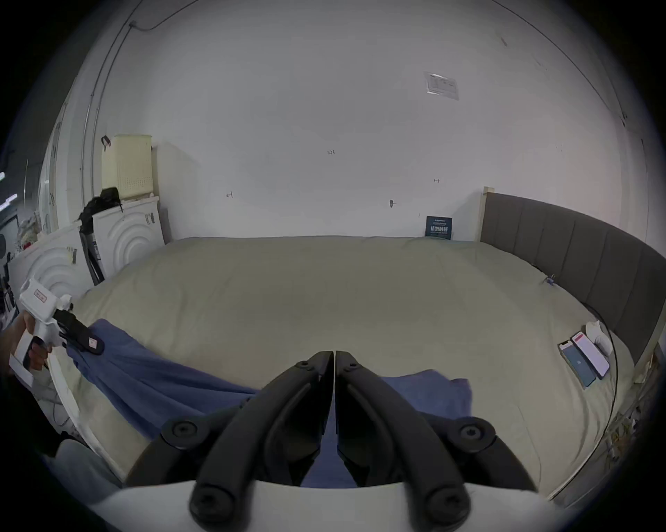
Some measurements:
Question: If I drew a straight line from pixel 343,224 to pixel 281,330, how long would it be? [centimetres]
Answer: 82.7 centimetres

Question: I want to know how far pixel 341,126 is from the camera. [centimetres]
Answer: 87.8 centimetres

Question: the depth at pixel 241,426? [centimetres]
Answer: 4.2 centimetres

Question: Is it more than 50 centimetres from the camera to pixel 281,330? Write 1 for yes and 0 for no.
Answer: 0

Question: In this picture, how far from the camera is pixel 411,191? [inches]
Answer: 39.0 inches

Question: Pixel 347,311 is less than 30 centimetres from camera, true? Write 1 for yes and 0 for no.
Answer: 0

